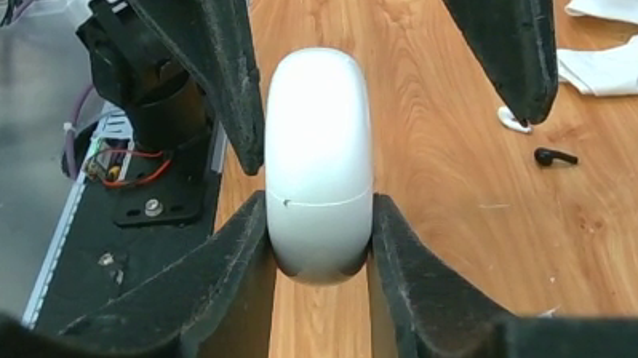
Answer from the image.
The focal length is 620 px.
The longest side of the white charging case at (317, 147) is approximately 1.8 in.
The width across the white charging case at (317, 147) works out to 0.8 in.
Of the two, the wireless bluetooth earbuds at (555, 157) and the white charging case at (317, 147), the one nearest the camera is the white charging case.
